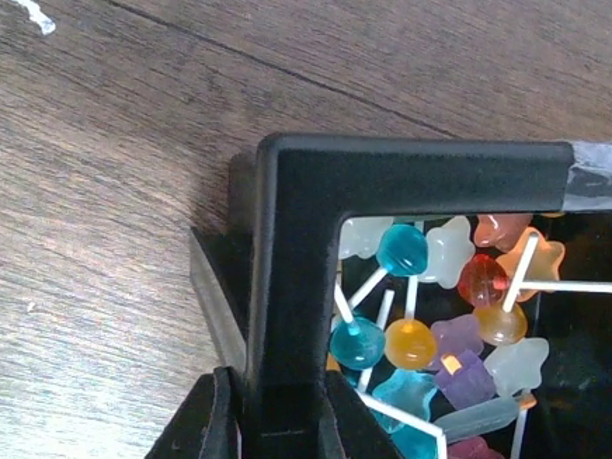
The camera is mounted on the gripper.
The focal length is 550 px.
Point (x=66, y=226) lies at roughly one hundred thirty-two millimetres from the camera.
The distance between the camera and point (x=153, y=51) comes out to one hundred twenty-nine millimetres.
Point (x=374, y=112) lies at a distance from point (x=153, y=51) of about sixty millimetres.
In the comparison between point (x=597, y=187) and point (x=374, y=112), the closer to the camera is point (x=597, y=187).
In this image, the depth of point (x=440, y=448) is roughly one hundred fifty-nine millimetres.
Given point (x=180, y=23) and point (x=518, y=184), the farther one from the lens is point (x=180, y=23).
